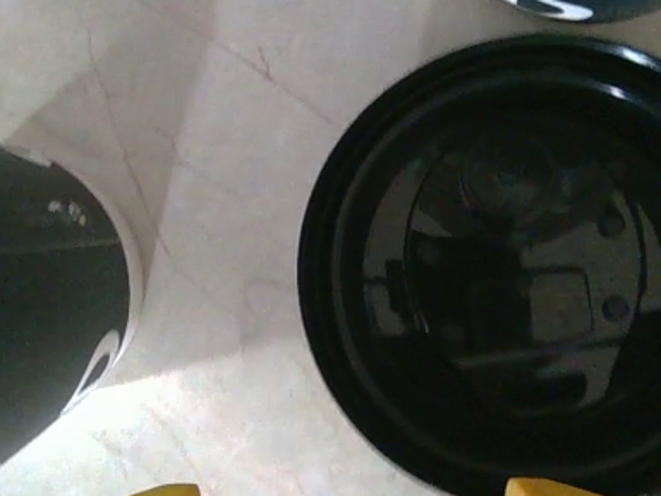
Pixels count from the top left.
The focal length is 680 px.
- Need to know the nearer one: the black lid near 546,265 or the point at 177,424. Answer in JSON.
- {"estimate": "black lid near 546,265"}
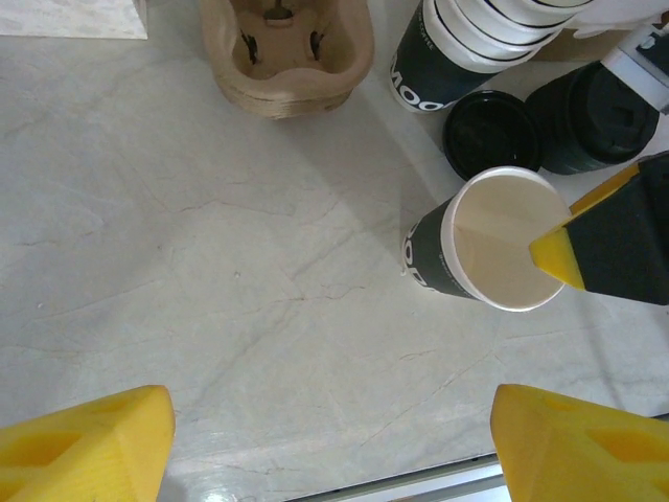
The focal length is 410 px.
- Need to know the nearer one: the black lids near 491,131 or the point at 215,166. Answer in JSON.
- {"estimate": "point at 215,166"}
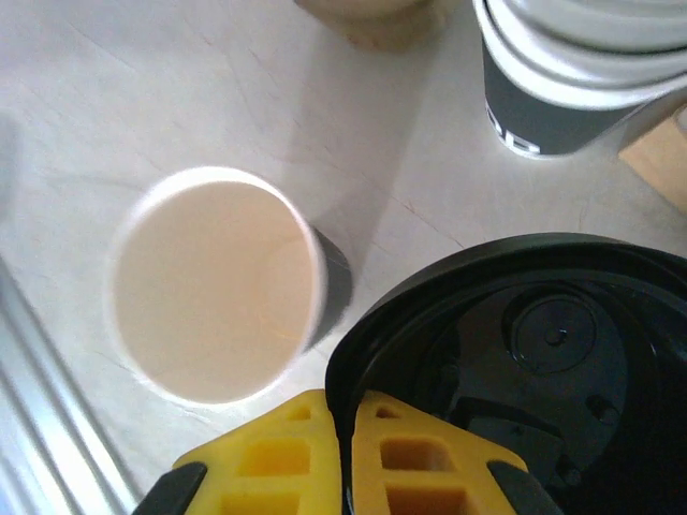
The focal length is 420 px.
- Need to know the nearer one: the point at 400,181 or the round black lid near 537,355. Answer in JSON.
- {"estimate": "round black lid near 537,355"}
